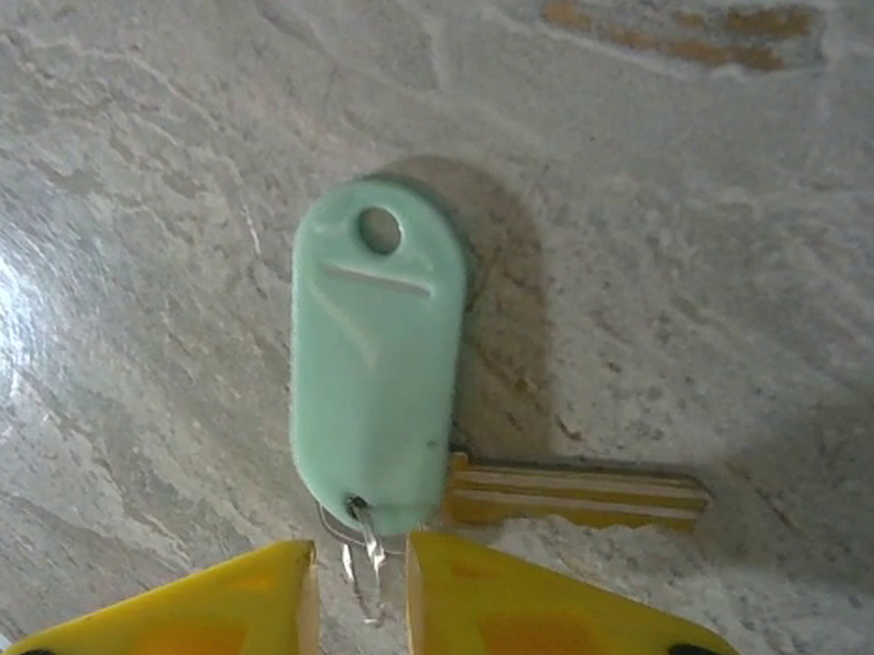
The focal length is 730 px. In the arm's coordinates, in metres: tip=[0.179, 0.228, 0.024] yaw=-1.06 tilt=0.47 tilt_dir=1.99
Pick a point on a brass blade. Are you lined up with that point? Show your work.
Brass blade: pixel (577, 496)
Going straight down, the gripper lands at: (390, 528)
Error right in the image ≈ 0.024 m
Error up in the image ≈ 0.010 m
Image right, in the arm's axes = (cos(yaw), sin(yaw)) = (cos(-1.06), sin(-1.06)) = (0.489, -0.872)
Image up, in the arm's axes = (-sin(yaw), cos(yaw)) = (0.872, 0.489)
Move = error right · image right + error up · image up = 0.024 · (0.489, -0.872) + 0.010 · (0.872, 0.489) = (0.020, -0.016) m
Goal = tip + move = (0.179, 0.228) + (0.020, -0.016) = (0.199, 0.212) m
Length of the move = √(0.020² + (-0.016)²) = 0.026 m
Lined up (within 0.02 m)? 0.026 ≥ 0.02, so no
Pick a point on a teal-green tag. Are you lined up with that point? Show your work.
Teal-green tag: pixel (378, 360)
Going straight down, the gripper lands at: (390, 528)
Error right in the image ≈ -0.001 m
Error up in the image ≈ 0.026 m
Image right, in the arm's axes = (cos(yaw), sin(yaw)) = (cos(-1.06), sin(-1.06)) = (0.489, -0.872)
Image up, in the arm's axes = (-sin(yaw), cos(yaw)) = (0.872, 0.489)
Move = error right · image right + error up · image up = -0.001 · (0.489, -0.872) + 0.026 · (0.872, 0.489) = (0.022, 0.014) m
Goal = tip + move = (0.179, 0.228) + (0.022, 0.014) = (0.201, 0.242) m
Length of the move = √(0.022² + 0.014²) = 0.026 m
Lined up (within 0.02 m)? 0.026 ≥ 0.02, so no
